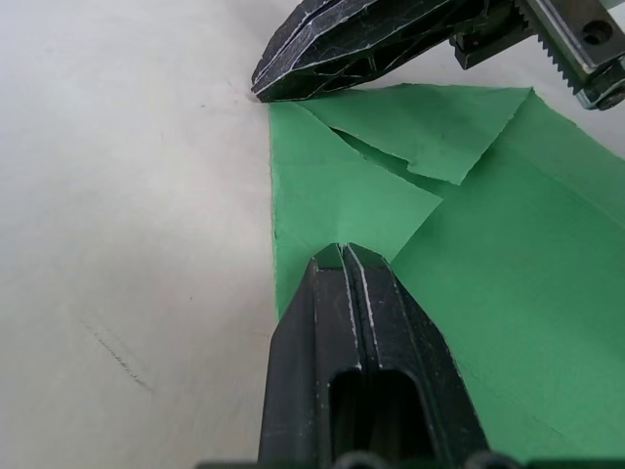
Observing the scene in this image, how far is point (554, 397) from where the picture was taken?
9.4 centimetres

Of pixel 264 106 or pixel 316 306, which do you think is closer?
pixel 316 306

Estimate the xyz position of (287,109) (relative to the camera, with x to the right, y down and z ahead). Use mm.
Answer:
(-8, -39, 121)

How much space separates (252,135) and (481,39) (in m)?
0.076

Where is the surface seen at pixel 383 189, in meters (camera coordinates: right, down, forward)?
(0.020, -0.013, 0.112)

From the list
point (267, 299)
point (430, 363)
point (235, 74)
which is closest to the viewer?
point (430, 363)

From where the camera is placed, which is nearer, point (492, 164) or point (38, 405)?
point (38, 405)

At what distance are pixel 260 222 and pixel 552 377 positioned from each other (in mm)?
85

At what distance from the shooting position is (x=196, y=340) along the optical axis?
0.277 ft

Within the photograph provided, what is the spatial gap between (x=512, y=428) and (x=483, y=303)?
0.103 feet

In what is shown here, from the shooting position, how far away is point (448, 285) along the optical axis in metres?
0.109

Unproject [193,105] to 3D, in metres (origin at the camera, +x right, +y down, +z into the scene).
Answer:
(-0.036, -0.039, 0.117)

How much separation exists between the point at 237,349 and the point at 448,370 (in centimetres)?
4.6

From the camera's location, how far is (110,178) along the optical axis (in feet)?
0.322

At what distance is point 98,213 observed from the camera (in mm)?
93

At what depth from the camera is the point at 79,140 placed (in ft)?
0.331

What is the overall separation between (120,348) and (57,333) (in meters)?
0.013

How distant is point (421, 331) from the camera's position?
65 millimetres

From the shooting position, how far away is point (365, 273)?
0.073 meters

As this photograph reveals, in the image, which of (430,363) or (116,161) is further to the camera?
(116,161)

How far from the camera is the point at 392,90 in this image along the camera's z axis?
0.137 meters

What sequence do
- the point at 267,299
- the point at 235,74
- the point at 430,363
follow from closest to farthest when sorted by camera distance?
the point at 430,363 < the point at 267,299 < the point at 235,74

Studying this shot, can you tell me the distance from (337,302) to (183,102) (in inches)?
3.32
